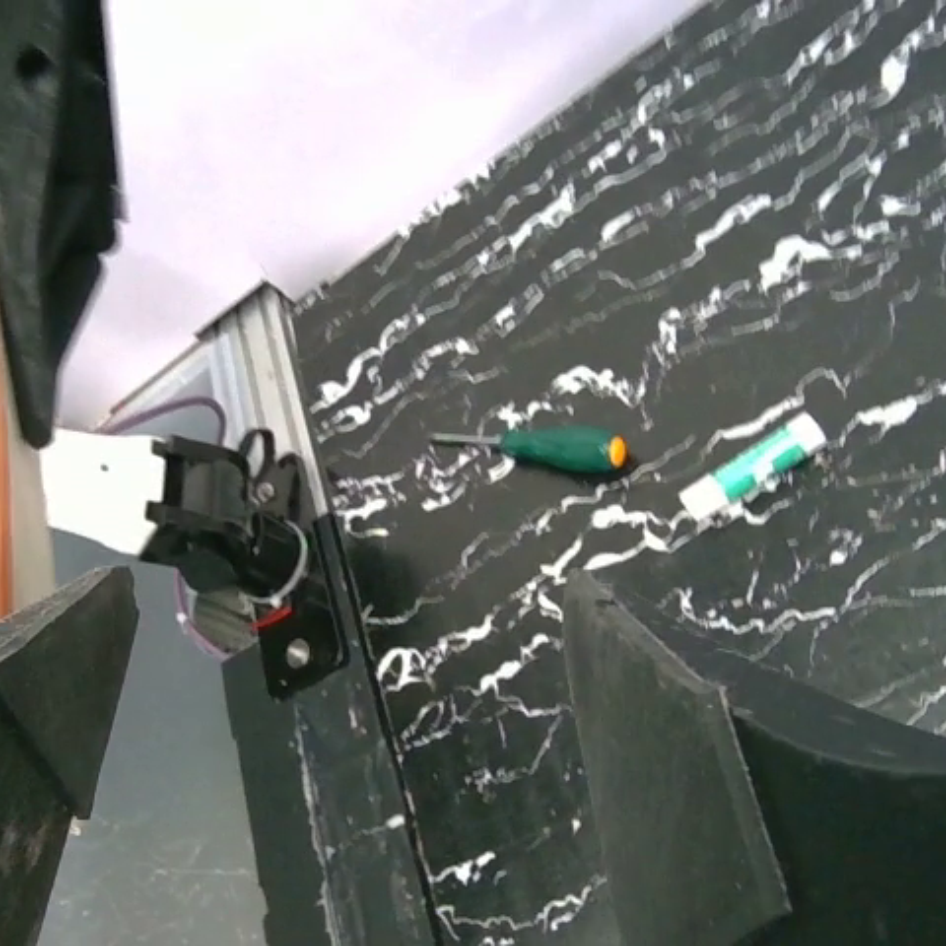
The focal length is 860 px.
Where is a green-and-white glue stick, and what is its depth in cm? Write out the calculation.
Location: (743, 477)
Edges: (690, 512), (818, 427)
Size in pixels = √((818 - 690)² + (512 - 427)²) = 154 px
Actual size ≈ 8.0 cm
Depth = focal length × actual size / size in pixels = 860 × 8.0 / 154 = 44.7 cm
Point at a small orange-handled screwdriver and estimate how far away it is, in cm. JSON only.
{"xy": [568, 448], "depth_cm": 53.6}
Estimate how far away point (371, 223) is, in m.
0.78
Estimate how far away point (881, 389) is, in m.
0.46
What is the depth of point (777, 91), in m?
0.58
